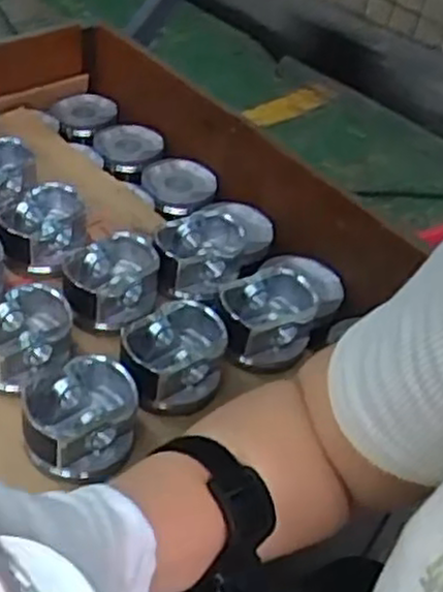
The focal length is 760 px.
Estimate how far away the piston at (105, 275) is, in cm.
74.7
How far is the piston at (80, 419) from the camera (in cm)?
62.9
